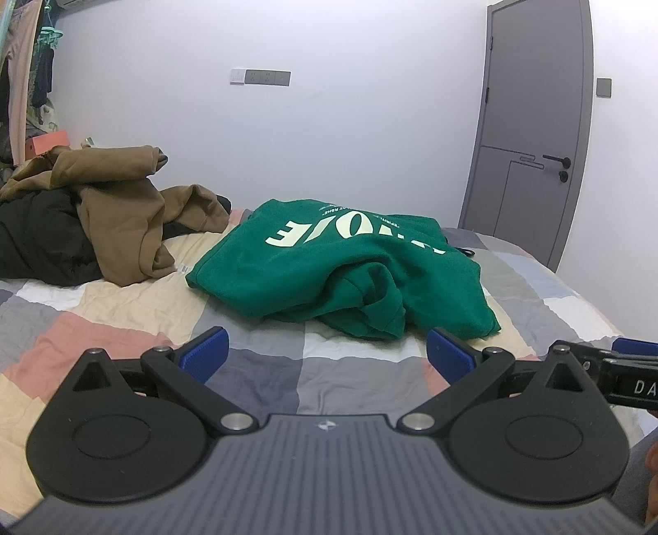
Q: Is pixel (x=352, y=220) in excess of 100 centimetres from the lens? Reply YES or NO.
A: NO
Q: Is pixel (x=244, y=159) in excess of 400 centimetres from the lens? Reply YES or NO.
A: NO
Q: Is pixel (x=203, y=401) in excess of 15 centimetres from the lens? Reply YES or NO.
A: NO
Q: Is pixel (x=294, y=147) in excess of 400 centimetres from the lens? Reply YES or NO.
A: NO
Q: Is pixel (x=246, y=35) in excess of 270 centimetres from the lens? Reply YES or NO.
A: NO
Q: Is pixel (x=496, y=255) in excess of 40 centimetres from the lens? Reply YES or NO.
A: YES
Q: Depth of pixel (x=135, y=102) from the viewer?
A: 140 centimetres
Q: Could you work out the distance between pixel (x=246, y=35) and pixel (x=203, y=401)?
A: 197 centimetres
